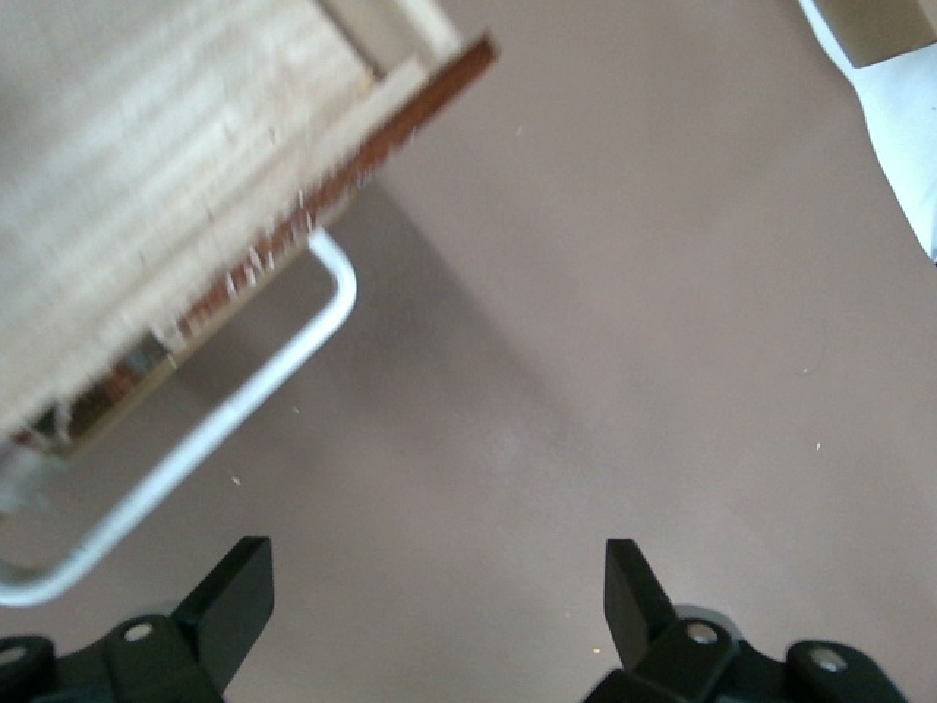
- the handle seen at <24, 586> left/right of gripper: Left
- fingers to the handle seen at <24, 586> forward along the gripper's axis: 0.021 m
